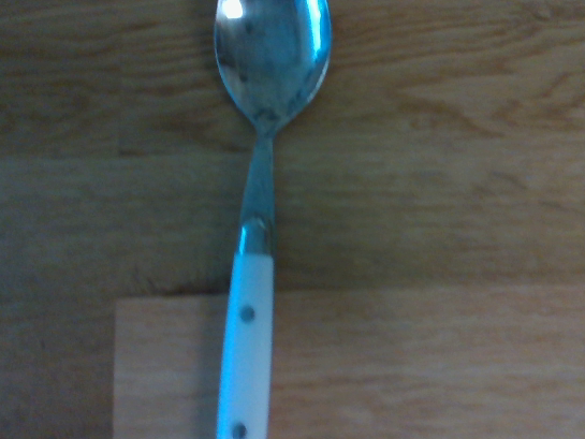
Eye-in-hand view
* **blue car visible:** No.
* **distance between pixel x=105, y=381 and the spoon at x=259, y=175:** 3.4 inches.
